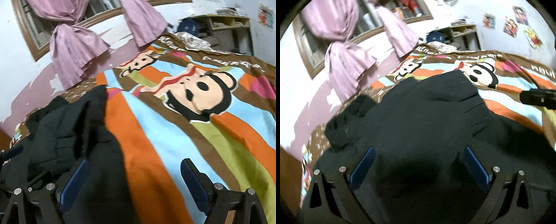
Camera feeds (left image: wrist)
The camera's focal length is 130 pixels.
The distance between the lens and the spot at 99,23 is 0.90 meters.
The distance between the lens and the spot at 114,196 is 0.13 meters.
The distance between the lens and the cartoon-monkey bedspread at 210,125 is 0.26 meters.
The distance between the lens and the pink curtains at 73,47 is 0.85 meters.
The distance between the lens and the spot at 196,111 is 0.31 meters.
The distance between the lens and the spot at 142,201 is 0.13 meters.
